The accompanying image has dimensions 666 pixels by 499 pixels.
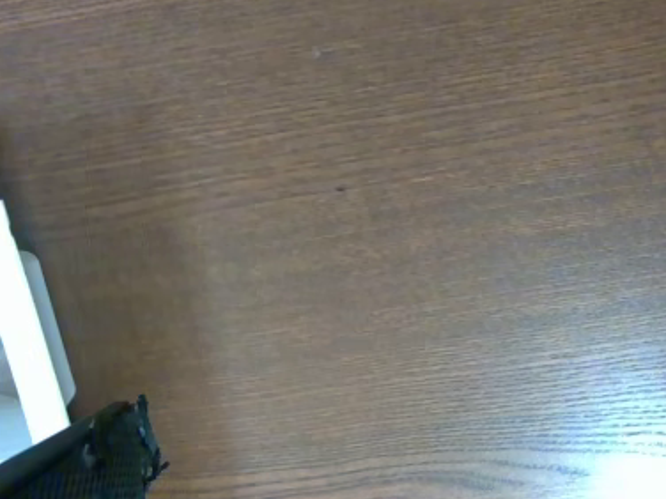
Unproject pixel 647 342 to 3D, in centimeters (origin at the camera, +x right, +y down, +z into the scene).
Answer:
(16.1, 4.8, 27.6)

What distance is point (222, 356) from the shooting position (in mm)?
324

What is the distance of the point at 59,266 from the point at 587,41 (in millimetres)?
300

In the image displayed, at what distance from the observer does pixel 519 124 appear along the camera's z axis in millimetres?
273

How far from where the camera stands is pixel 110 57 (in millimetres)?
311

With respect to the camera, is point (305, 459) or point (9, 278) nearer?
point (9, 278)

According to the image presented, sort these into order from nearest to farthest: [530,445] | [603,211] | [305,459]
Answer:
[603,211] → [530,445] → [305,459]

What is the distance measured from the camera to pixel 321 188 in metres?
0.299

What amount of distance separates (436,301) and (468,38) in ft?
0.440

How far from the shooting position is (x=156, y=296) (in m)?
0.327

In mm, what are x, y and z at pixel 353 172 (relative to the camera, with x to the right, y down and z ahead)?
(12, -39, 294)

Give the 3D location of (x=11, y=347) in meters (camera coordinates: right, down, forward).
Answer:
(-0.144, 0.044, 0.287)

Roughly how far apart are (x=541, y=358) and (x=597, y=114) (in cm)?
12.8

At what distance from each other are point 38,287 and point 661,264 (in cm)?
32.4

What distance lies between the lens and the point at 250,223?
310 mm

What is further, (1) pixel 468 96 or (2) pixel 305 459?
(2) pixel 305 459

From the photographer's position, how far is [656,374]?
0.278 m

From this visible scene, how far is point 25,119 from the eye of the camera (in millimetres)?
326

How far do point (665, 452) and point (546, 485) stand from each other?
0.065 metres

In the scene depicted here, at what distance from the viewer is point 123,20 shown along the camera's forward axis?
0.307 metres

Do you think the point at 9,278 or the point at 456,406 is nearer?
the point at 9,278

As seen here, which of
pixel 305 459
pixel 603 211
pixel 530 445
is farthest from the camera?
pixel 305 459

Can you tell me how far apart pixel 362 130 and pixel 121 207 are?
0.135 meters
